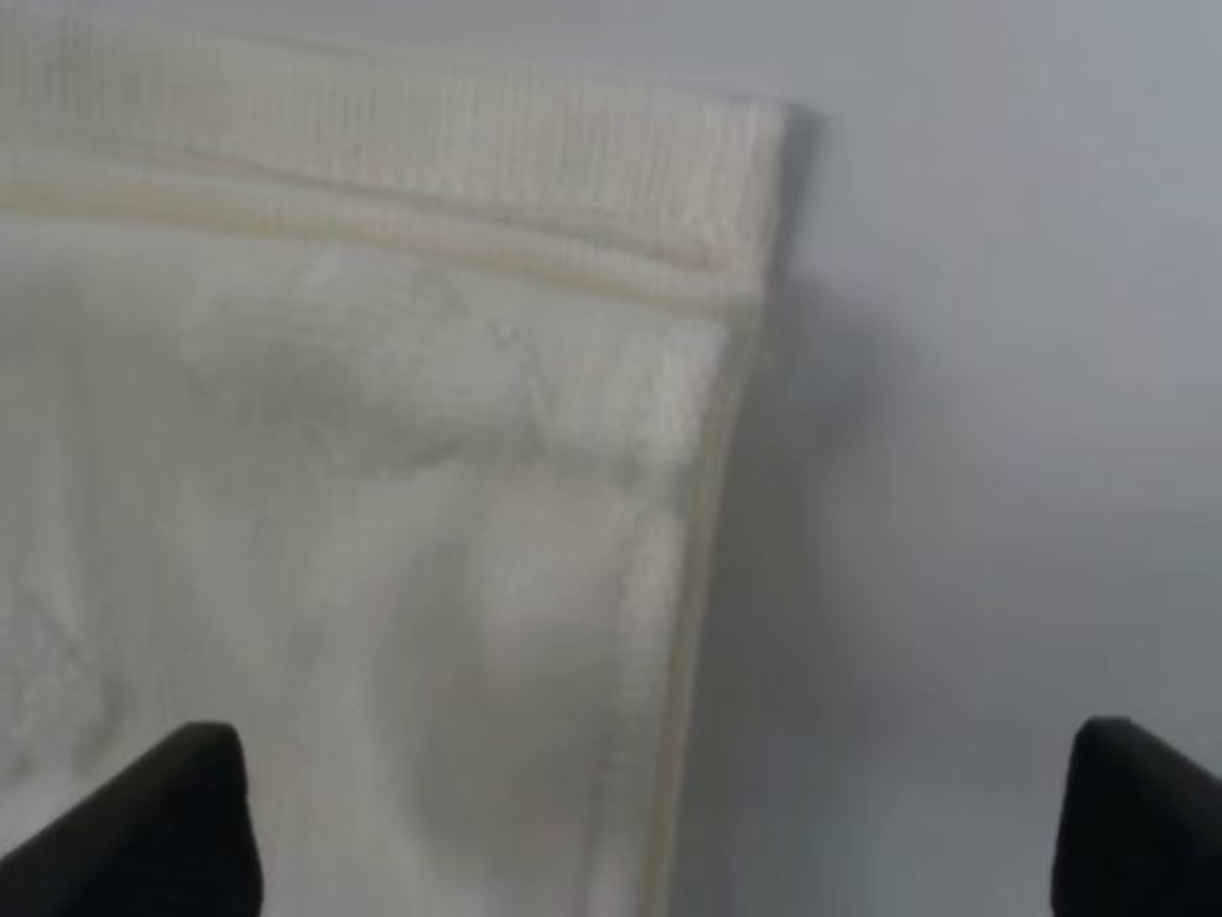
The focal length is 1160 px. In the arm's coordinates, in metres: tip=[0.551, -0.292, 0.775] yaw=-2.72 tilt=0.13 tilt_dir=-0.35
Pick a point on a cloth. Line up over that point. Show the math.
Cloth: pixel (422, 583)
Where the gripper would land: (649, 631)
Error right in the picture ≈ -0.030 m
Error up in the picture ≈ 0.004 m
Picture right, in the arm's axes = (cos(yaw), sin(yaw)) = (cos(-2.72), sin(-2.72)) = (-0.912, -0.409)
Picture up, in the arm's axes = (-sin(yaw), cos(yaw)) = (0.409, -0.912)
Move = error right × picture right + error up × picture up = -0.030 × (-0.912, -0.409) + 0.004 × (0.409, -0.912) = (0.029, 0.009) m
New position = tip + move = (0.551, -0.292) + (0.029, 0.009) = (0.580, -0.283) m
Distance to move = √(0.029² + 0.009²) = 0.030 m
Lined up already (within 0.02 m)? 0.030 ≥ 0.02, so no
